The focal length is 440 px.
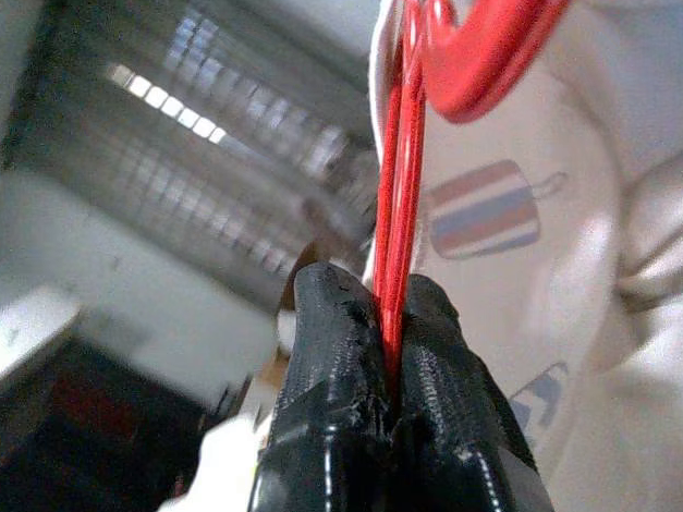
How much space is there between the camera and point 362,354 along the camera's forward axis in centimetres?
6.2

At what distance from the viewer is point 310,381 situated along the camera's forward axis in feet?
0.198

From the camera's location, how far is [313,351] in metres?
0.065

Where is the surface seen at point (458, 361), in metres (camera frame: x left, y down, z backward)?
(-0.017, 0.016, -0.066)

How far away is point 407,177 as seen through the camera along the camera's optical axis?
0.076 meters

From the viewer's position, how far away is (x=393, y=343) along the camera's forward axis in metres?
0.070

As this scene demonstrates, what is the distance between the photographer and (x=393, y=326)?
0.072 m

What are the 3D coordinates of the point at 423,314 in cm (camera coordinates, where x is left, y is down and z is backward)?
(-1.4, 1.0, -7.5)

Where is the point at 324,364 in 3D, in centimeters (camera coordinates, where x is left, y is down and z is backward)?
(0.2, 1.5, -6.1)

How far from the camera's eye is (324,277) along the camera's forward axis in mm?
86

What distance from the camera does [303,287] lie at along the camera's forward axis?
3.43 inches

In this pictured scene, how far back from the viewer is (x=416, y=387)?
63 mm
